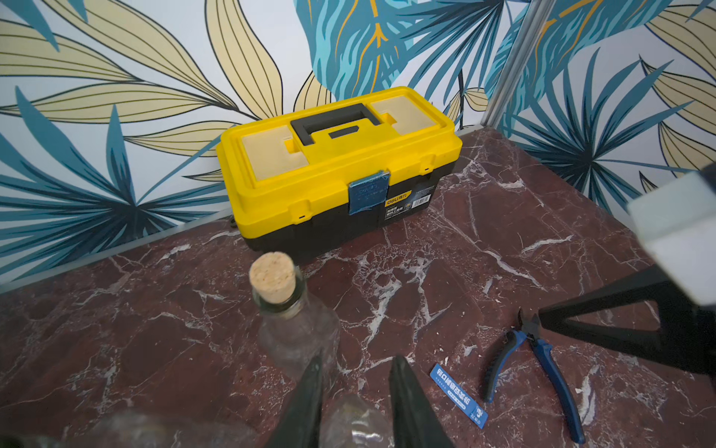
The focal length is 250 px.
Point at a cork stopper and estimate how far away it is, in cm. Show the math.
Position in the image: (272, 276)
Opposite edges: (250, 280), (295, 275)
Size in pixels = √((295 − 250)² + (280 − 275)²) = 45 px
True size ≈ 2.3 cm
Distance = focal length × true size ÷ size in pixels = 250 × 2.3 ÷ 45 = 12.8 cm
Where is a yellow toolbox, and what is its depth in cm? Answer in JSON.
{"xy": [329, 170], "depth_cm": 32.3}
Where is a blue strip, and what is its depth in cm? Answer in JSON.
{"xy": [463, 400], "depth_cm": 33.5}
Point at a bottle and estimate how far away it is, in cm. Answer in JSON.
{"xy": [299, 330], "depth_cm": 16.7}
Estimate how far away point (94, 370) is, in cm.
34.0
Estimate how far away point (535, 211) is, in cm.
54.1
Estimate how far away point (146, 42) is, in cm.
32.0
